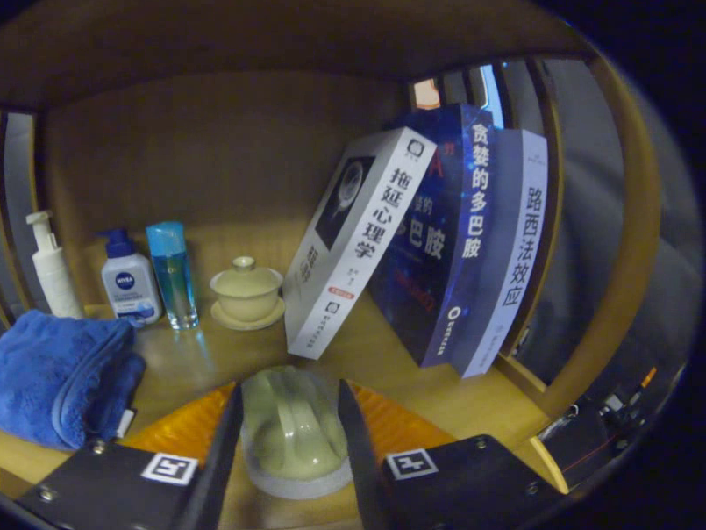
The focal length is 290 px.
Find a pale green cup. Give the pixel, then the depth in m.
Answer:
(292, 433), 0.123 m

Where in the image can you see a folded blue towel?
(55, 378)

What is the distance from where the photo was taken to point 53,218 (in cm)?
22.7

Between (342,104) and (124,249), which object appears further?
(342,104)

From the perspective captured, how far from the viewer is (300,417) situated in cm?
13.3

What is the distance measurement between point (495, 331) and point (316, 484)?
19.5 cm

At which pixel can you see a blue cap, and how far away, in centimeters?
[118, 244], 24.0 centimeters

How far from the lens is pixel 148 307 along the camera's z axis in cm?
27.5

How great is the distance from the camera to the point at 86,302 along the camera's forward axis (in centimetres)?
29.3

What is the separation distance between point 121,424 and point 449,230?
313 millimetres

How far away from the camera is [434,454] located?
0.221 feet

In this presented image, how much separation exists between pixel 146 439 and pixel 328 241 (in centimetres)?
24.0

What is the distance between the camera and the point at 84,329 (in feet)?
0.55

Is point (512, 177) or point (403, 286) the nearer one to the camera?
point (512, 177)

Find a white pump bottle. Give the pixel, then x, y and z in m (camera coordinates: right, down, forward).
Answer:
(51, 268), at (-0.332, -0.001, 0.187)

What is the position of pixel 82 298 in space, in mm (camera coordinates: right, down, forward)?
(-402, 55, 288)

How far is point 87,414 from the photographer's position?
98mm

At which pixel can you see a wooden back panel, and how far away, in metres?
(215, 153), 0.301 metres

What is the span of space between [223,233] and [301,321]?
187mm

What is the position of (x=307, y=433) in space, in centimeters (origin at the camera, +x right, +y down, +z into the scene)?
(-1.9, 10.2, 12.6)

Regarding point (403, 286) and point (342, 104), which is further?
point (342, 104)

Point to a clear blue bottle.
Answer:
[173, 274]

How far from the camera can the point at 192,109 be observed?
26.5 centimetres
